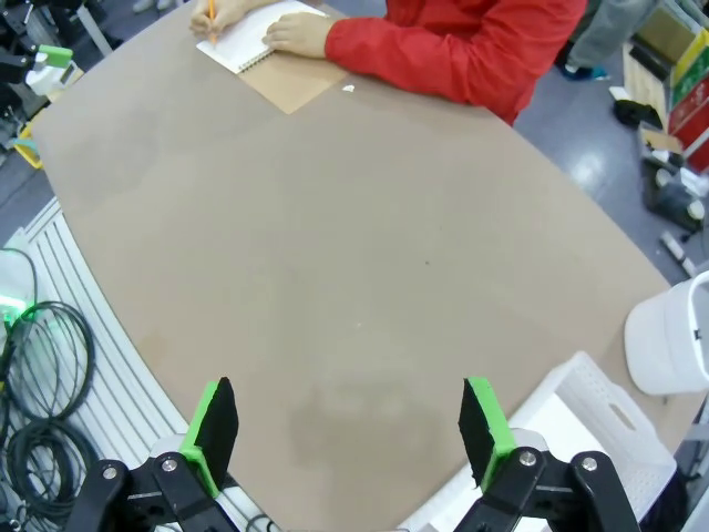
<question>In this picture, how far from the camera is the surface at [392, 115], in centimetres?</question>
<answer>55.3 cm</answer>
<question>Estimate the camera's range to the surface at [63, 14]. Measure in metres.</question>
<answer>1.797 m</answer>
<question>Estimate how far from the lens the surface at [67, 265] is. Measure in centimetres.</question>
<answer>65.0 cm</answer>
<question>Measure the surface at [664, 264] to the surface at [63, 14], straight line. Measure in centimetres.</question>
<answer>383.2 cm</answer>
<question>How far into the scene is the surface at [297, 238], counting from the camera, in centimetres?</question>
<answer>49.6 cm</answer>
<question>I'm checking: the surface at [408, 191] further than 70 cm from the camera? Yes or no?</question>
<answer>no</answer>
